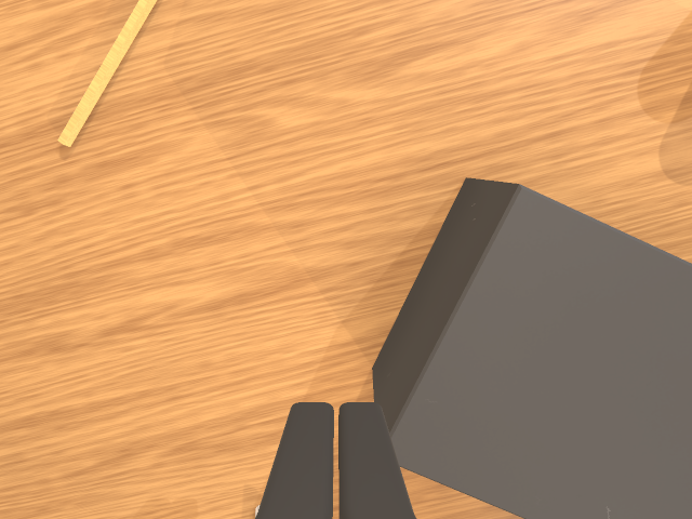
Tell me the distance from the camera to point (529,395). Roughly is fine. Answer: 120 mm.
What's the distance to the box at (544,363) from the camera position? Roughly is fine. Answer: 118 mm.
What's the range from the camera to point (125,12)? Roughly is fine. Answer: 159 mm.
Say the depth of point (5,263). Roughly is fine. Answer: 179 mm.
